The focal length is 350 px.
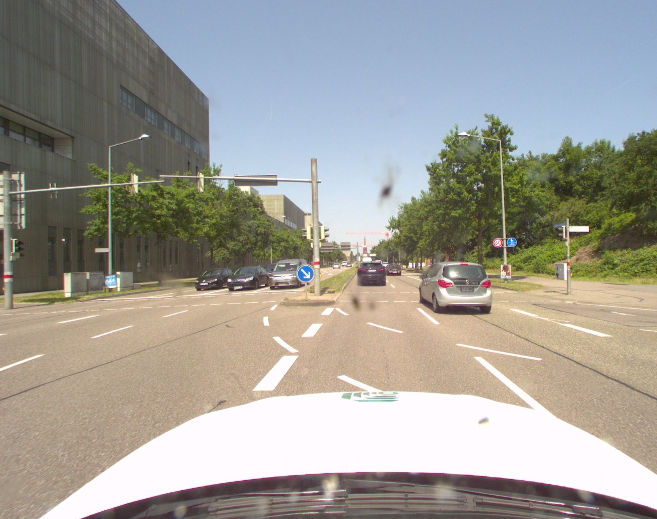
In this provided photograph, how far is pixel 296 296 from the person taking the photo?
51.2ft

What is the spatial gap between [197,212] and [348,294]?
19836mm

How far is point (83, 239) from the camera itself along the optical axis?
31669 mm

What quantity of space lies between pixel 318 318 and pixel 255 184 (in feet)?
30.1

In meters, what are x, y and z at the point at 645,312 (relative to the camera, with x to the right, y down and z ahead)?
(9.66, 1.60, 9.67)

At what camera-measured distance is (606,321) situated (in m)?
8.21

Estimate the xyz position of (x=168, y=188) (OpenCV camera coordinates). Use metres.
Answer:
(-12.38, -5.50, 29.08)

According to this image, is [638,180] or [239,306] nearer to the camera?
[239,306]

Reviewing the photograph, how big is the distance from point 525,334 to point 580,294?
421 inches

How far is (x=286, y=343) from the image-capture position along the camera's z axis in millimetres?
6633

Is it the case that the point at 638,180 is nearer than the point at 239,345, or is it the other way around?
the point at 239,345

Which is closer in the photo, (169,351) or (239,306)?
(169,351)

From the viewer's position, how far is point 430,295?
1134cm

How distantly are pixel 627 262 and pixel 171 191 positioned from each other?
33.7 metres

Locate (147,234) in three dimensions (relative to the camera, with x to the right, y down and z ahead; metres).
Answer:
(-16.25, -2.26, 33.90)

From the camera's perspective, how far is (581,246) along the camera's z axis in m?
29.0

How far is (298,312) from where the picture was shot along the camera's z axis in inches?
426

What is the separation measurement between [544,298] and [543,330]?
26.1ft

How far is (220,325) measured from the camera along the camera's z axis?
9.12 metres

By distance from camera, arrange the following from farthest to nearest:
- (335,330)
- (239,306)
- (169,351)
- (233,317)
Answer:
(239,306) > (233,317) > (335,330) > (169,351)

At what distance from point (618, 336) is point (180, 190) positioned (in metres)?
30.4

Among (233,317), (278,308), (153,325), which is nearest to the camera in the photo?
(153,325)

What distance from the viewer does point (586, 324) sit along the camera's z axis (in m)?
7.81
